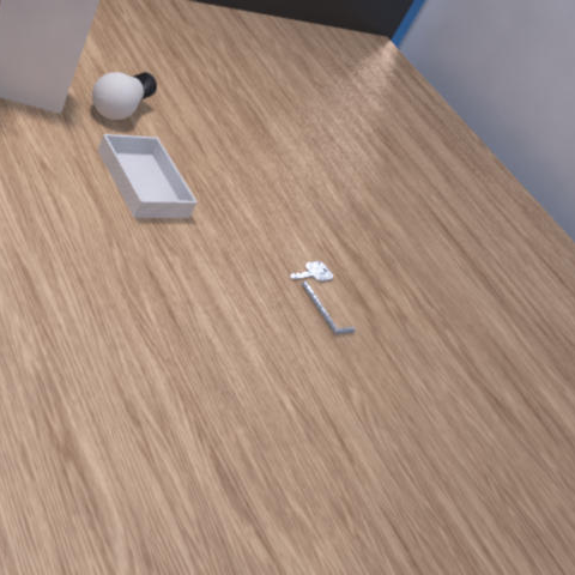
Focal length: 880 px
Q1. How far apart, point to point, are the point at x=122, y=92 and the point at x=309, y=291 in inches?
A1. 10.4 inches

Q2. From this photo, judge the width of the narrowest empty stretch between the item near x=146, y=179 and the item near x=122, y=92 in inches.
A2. 1.4 inches

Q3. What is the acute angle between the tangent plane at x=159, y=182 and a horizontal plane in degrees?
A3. 1°

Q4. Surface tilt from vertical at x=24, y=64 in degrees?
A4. 0°

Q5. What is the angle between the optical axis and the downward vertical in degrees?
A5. 55°

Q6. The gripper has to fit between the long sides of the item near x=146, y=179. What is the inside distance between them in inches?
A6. 2.2 inches

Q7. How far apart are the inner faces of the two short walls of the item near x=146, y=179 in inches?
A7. 3.6 inches

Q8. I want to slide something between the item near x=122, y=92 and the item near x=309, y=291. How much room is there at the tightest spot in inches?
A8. 9.5 inches

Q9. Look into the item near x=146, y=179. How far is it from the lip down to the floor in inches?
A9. 0.7 inches

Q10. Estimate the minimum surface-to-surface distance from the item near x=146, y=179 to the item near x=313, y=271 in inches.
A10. 4.2 inches

